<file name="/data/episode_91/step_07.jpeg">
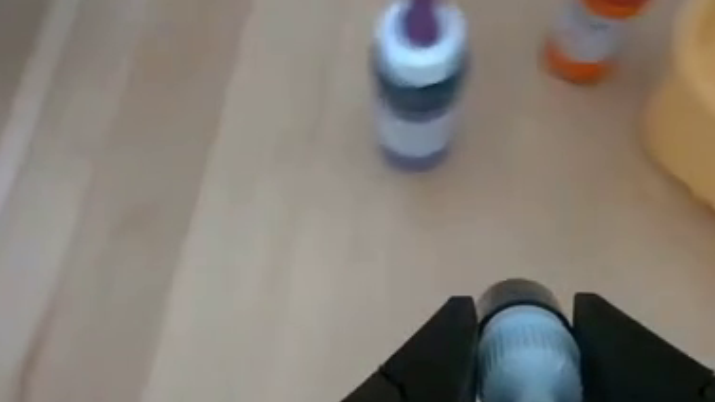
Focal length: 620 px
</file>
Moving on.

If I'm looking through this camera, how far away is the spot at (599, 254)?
Looks like 27.9 cm.
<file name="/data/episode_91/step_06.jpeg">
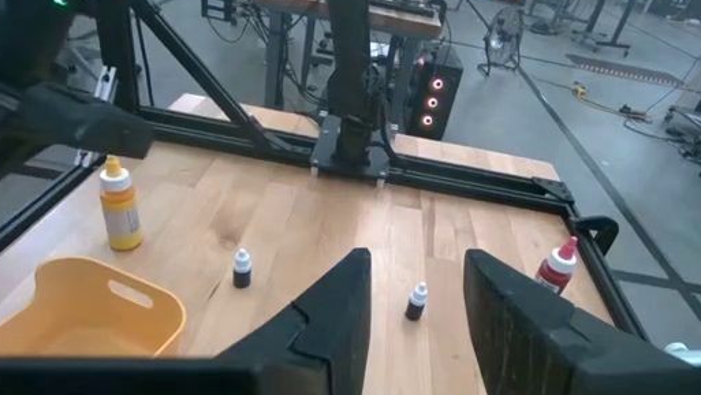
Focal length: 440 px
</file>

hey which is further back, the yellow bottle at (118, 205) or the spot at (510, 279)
The yellow bottle at (118, 205) is farther.
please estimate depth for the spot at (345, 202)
It's about 66.6 cm away.
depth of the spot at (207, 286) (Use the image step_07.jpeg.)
I'd say 28.3 cm.
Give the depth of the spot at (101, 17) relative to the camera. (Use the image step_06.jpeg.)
It's about 62.9 cm away.
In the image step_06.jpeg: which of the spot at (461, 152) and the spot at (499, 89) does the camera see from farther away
The farther one is the spot at (499, 89).
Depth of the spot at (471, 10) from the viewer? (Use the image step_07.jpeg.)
I'd estimate 31.9 cm.
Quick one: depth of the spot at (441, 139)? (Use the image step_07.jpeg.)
Roughly 25.7 cm.
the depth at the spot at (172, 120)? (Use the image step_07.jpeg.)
30.7 cm.
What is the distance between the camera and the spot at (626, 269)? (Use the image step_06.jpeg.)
It's 221.7 cm away.
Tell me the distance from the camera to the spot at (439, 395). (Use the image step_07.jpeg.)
6.7 cm, roughly.
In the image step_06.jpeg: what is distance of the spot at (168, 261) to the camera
Depth: 51.3 cm.
